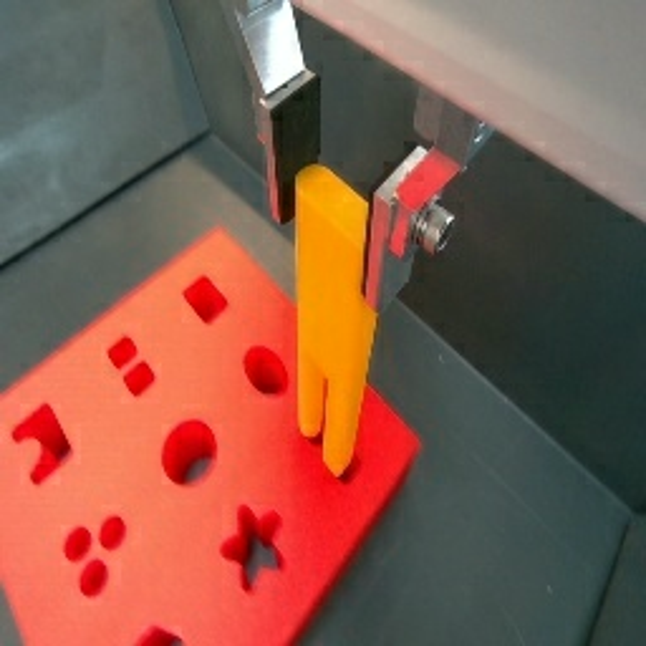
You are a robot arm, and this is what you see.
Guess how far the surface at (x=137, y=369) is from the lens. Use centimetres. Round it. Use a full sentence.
From the lens, the surface at (x=137, y=369) is about 30 centimetres away.
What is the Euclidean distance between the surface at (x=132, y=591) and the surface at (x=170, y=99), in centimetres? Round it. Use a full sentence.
The actual distance between the surface at (x=132, y=591) and the surface at (x=170, y=99) is close to 43 centimetres.
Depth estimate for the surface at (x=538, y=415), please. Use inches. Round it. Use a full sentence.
Along the camera's viewing axis, the surface at (x=538, y=415) is 13 inches out.
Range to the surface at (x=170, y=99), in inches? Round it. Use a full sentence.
From where the picture was taken, the surface at (x=170, y=99) is about 19 inches away.
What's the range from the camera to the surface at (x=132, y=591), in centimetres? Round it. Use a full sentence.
From the lens, the surface at (x=132, y=591) is about 23 centimetres away.
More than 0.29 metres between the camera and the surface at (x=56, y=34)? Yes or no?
yes
